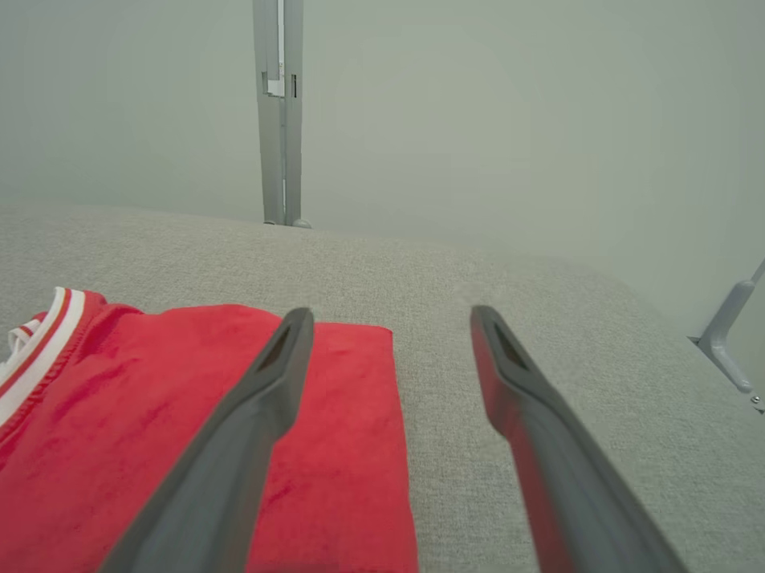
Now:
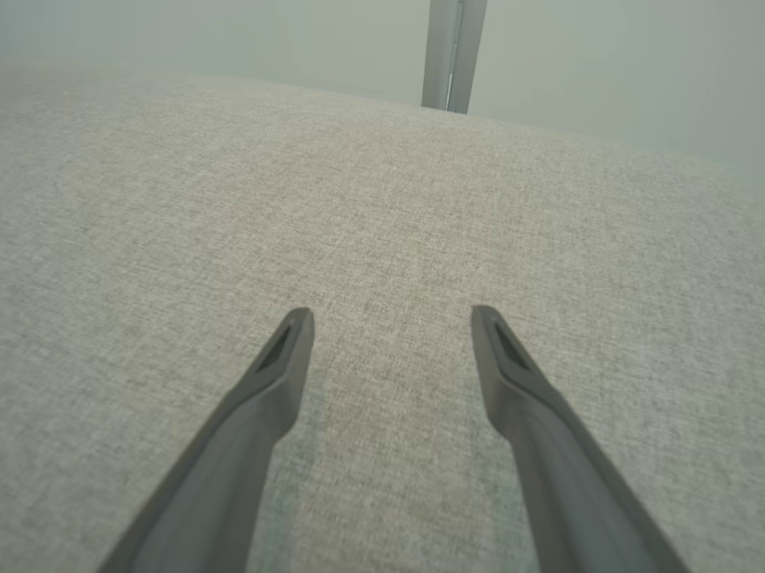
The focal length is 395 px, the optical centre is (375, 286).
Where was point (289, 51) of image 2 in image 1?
[144, 174]
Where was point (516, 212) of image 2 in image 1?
[292, 286]
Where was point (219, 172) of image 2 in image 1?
[109, 281]
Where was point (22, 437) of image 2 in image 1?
hidden
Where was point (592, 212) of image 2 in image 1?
[333, 282]
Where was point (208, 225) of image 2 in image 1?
hidden
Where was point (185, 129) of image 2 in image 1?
[78, 254]
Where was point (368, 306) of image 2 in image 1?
hidden
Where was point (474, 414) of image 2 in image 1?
hidden
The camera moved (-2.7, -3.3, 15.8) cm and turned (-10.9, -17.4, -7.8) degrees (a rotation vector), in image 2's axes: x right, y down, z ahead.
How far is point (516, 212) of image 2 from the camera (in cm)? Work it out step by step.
Same point in image 1: (292, 286)
Lens distortion: small
Without the rotation = (292, 286) rotated by (10.9, 17.4, 7.8) degrees = (419, 207)
Disparity in x = 419 - 516 = -97 px
Pixels from centre = 419 - 375 = 44 px
Depth = (focal length * move right - pixels from centre * move ahead) / disparity = (395 * (-2.7) - 44 * 15.8) / (-97) = (-1066.5 - 695.2) / (-97) = -1761.7 / (-97) = 18.2 cm
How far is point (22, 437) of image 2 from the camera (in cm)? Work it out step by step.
Same point in image 1: hidden, so can't triangulate
Depth: about 10.2 cm
